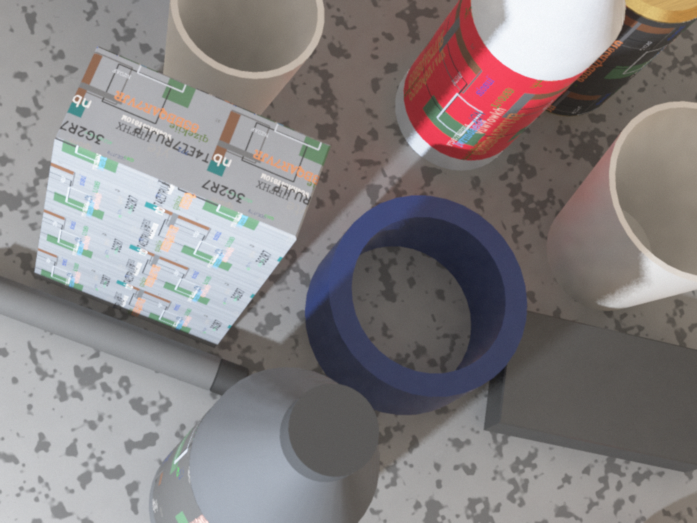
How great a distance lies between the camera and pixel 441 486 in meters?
0.648

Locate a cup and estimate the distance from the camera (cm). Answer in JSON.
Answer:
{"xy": [241, 46], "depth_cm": 65.3}

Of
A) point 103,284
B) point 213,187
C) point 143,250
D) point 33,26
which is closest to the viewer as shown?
point 213,187

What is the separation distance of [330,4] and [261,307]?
17.3 cm

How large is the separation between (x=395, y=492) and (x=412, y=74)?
20.9 centimetres

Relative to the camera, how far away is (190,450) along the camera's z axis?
495mm

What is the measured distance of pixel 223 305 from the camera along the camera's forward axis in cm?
57.2

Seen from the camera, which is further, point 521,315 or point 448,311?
point 448,311

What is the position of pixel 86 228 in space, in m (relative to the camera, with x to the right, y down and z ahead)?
(-0.106, -0.013, 0.537)

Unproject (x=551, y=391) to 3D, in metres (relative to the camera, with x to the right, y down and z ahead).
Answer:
(0.100, 0.064, 0.653)

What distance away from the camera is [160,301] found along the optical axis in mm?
596

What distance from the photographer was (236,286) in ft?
1.784

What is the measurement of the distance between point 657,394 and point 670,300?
0.065 meters

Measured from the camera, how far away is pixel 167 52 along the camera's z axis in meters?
0.600

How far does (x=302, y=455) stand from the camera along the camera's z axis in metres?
0.420

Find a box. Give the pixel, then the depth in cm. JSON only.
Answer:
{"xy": [170, 199], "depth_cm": 47.9}

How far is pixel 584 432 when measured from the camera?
0.652 meters

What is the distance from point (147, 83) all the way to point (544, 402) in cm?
27.6

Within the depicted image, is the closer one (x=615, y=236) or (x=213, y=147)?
(x=213, y=147)
